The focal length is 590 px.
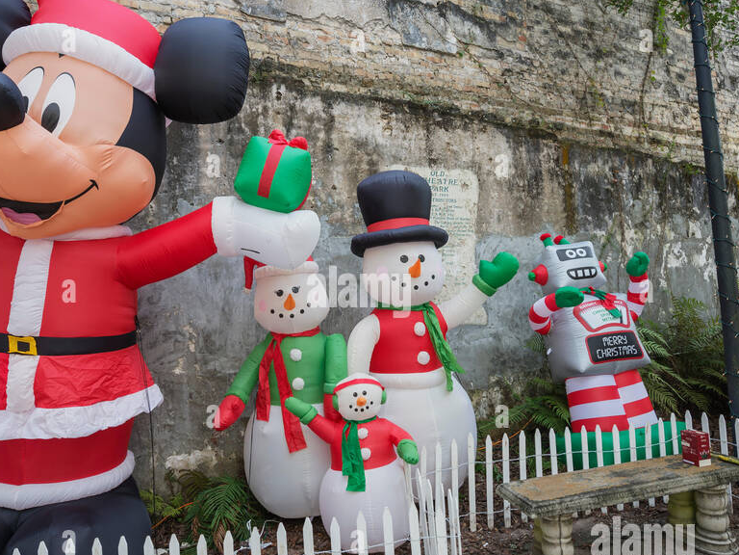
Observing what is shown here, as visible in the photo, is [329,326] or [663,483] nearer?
[663,483]

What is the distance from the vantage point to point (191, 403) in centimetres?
440

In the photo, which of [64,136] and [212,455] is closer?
[64,136]

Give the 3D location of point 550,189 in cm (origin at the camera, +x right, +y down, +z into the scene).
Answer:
(191, -90, 637)

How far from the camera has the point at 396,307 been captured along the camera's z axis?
4.18 meters

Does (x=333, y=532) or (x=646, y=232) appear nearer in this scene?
(x=333, y=532)

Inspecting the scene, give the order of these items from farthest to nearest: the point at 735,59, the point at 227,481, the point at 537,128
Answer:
1. the point at 735,59
2. the point at 537,128
3. the point at 227,481

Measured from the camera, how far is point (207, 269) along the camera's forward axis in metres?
4.59

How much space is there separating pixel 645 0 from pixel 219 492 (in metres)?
7.70

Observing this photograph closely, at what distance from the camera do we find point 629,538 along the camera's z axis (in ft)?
12.6

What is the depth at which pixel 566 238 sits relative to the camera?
5766mm

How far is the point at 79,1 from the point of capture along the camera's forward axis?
3.28 metres

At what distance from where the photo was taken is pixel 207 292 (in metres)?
4.56

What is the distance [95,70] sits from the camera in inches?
123

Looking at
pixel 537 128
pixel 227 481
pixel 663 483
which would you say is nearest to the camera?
pixel 663 483

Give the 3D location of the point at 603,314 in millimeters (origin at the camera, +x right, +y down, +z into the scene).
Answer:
(1961, 330, 4945)

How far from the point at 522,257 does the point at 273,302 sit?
313 cm

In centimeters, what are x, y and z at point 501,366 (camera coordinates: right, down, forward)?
(131, 90, 578)

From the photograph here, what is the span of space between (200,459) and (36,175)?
2428 millimetres

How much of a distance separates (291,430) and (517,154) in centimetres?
388

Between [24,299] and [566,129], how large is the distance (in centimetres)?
572

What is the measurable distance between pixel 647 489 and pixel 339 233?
9.92ft

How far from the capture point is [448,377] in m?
4.24
